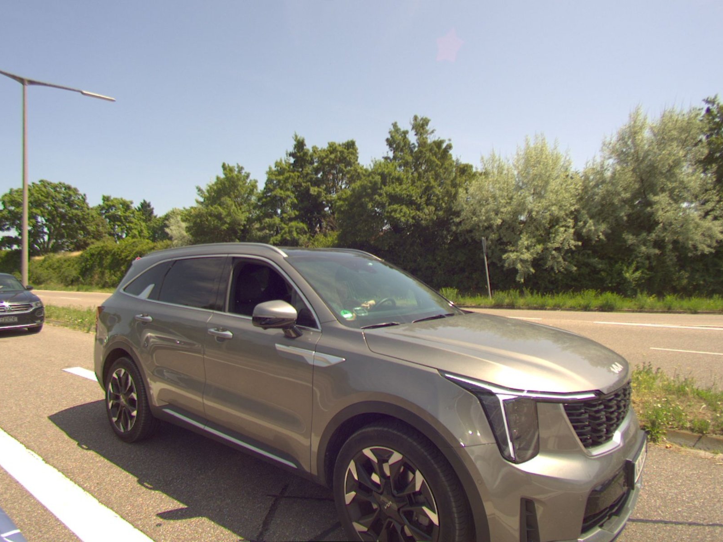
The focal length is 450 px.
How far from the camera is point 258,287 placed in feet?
11.7

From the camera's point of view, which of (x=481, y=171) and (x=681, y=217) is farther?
(x=481, y=171)

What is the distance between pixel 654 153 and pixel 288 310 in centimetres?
2289

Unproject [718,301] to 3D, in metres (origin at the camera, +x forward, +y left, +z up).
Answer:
(19.89, -14.83, -1.25)

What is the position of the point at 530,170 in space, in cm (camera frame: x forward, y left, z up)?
(2503, -905, 526)

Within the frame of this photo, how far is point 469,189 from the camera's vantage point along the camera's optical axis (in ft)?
82.8

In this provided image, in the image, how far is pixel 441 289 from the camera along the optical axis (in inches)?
152

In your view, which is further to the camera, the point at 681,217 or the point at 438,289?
the point at 681,217

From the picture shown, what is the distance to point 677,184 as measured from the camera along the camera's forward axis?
21.3 meters

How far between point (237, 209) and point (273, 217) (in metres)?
2.41

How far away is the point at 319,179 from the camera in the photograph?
3005cm

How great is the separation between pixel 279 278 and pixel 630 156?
23.2 meters

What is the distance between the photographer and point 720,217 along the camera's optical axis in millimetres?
21796

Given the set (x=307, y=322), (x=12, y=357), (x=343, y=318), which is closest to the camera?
(x=343, y=318)

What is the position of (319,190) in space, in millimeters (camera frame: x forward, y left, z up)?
(29470, 2785, 5107)

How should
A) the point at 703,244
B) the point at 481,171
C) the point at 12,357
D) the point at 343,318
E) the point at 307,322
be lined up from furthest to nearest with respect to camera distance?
the point at 481,171 → the point at 703,244 → the point at 12,357 → the point at 307,322 → the point at 343,318

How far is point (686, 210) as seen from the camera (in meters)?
20.8

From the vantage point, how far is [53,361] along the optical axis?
7532 mm

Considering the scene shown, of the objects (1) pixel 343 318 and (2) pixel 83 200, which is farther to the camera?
(2) pixel 83 200

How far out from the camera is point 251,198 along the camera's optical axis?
30.9 meters

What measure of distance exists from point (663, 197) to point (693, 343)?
45.4 feet

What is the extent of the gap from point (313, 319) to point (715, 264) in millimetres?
24096

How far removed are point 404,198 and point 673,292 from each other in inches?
510
